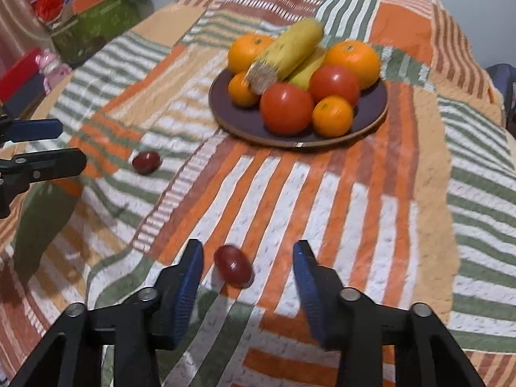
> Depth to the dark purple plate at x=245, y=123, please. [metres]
0.23 metres
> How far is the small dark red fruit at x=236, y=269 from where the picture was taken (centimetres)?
14 centimetres
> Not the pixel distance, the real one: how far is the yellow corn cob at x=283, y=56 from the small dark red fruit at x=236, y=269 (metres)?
0.18 metres
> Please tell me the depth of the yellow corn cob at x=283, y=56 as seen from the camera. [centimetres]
20 centimetres
